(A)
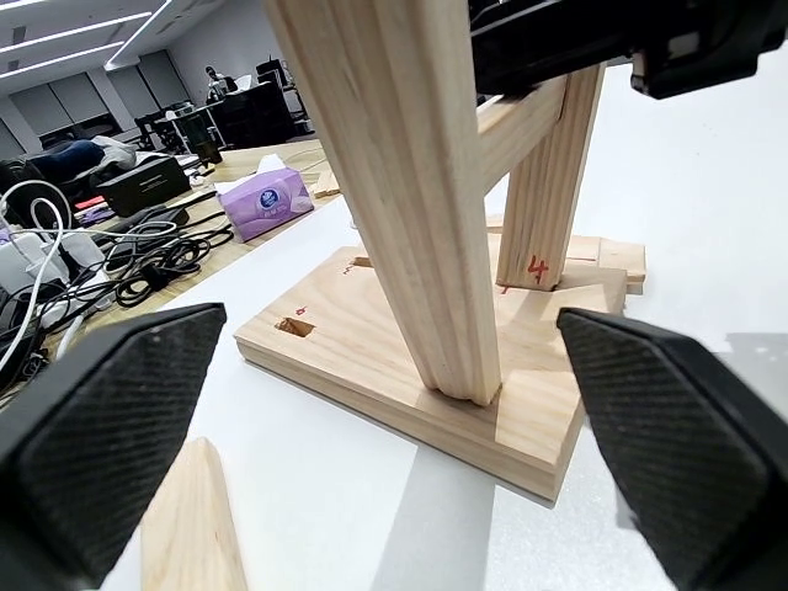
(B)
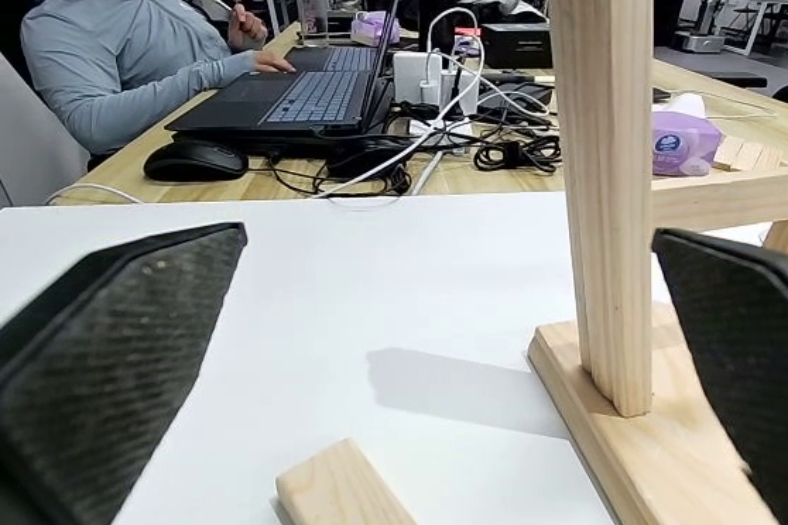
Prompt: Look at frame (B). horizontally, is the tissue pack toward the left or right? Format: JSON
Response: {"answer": "right"}

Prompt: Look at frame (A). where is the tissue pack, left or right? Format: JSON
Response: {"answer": "left"}

